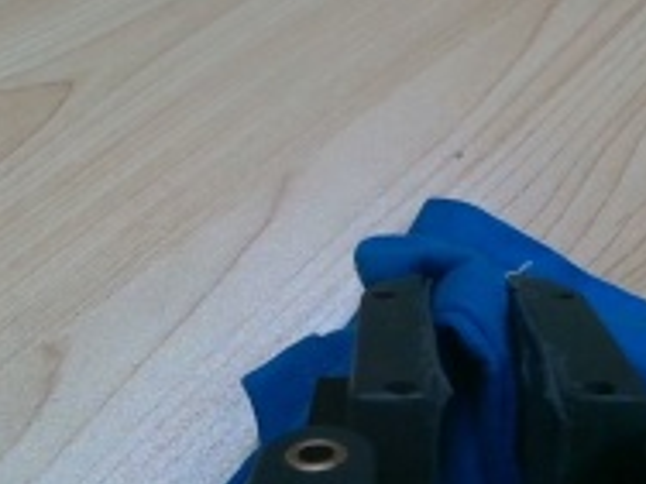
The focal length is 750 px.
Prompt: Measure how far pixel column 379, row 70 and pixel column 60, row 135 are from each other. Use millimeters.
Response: 83 millimeters

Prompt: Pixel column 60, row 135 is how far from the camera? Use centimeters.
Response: 19.2 centimeters

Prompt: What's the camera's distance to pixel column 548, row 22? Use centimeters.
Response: 21.7 centimeters

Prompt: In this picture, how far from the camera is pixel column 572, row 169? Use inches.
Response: 7.3 inches

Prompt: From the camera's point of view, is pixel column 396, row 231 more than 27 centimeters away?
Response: no

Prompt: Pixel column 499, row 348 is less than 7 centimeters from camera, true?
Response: no

